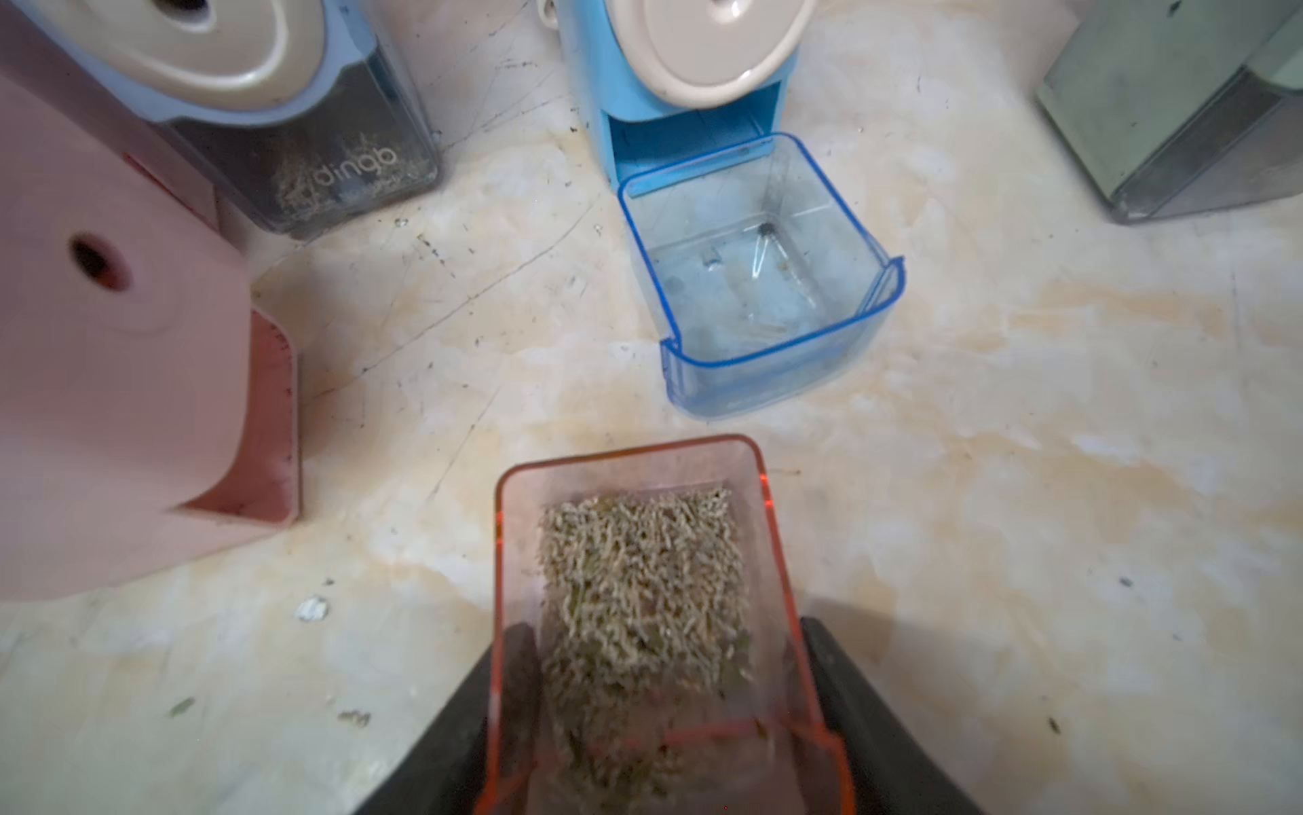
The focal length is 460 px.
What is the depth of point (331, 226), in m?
0.144
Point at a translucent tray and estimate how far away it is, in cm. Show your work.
Pixel: (771, 284)
Edge pixels: (730, 148), (804, 388)
Apparent size = sqrt((804 - 730)^2 + (388 - 148)^2) = 251 px
Physical size: about 7.5 cm
Depth = focal length * physical size / apparent size = 460 * 7.5 / 251 = 13.7 cm
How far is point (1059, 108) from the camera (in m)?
0.150
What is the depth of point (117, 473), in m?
0.069
